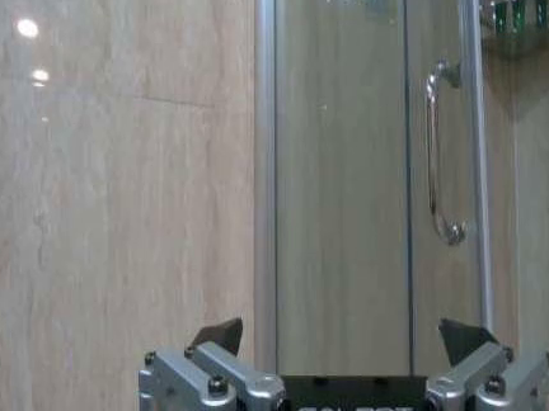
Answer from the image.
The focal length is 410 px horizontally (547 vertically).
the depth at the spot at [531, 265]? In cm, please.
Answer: 112.9 cm.
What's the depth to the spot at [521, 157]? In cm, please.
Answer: 116.4 cm.
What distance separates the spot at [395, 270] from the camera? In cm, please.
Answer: 50.3 cm.
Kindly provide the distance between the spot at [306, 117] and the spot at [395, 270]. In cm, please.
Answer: 29.8 cm.
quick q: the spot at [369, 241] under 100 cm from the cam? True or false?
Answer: True.
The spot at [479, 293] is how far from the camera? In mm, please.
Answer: 428 mm.
